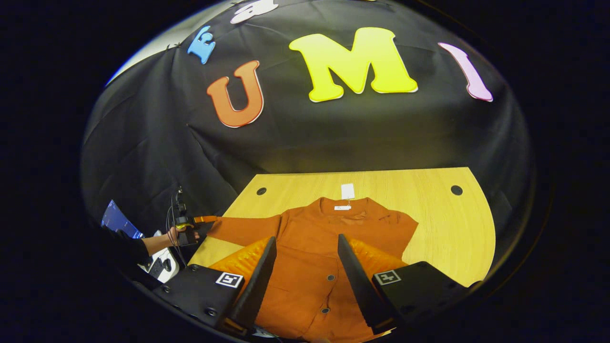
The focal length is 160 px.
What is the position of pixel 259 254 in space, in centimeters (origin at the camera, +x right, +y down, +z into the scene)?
(-3.9, 7.7, 11.2)

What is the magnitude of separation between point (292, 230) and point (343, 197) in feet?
0.771

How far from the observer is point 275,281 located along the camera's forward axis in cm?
34.2

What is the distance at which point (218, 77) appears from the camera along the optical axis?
1.462 ft

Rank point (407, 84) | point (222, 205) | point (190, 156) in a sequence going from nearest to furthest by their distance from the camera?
1. point (407, 84)
2. point (190, 156)
3. point (222, 205)

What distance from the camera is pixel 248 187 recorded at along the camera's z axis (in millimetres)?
833

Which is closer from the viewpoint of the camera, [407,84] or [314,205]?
[407,84]

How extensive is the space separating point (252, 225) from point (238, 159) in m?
0.437

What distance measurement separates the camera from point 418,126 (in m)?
0.399

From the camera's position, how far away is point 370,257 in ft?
0.322

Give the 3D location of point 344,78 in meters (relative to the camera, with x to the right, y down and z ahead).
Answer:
(0.121, -0.346, 0.379)

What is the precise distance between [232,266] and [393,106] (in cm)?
56.1

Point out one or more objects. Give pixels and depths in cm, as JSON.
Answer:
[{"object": "garment", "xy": [314, 238], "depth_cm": 44.4}]

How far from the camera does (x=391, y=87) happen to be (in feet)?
1.127

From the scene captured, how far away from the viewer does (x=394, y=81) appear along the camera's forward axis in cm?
32.5

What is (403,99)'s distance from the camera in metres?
0.357

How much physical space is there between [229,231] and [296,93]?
69.1 centimetres

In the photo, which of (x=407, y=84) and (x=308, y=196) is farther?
(x=308, y=196)
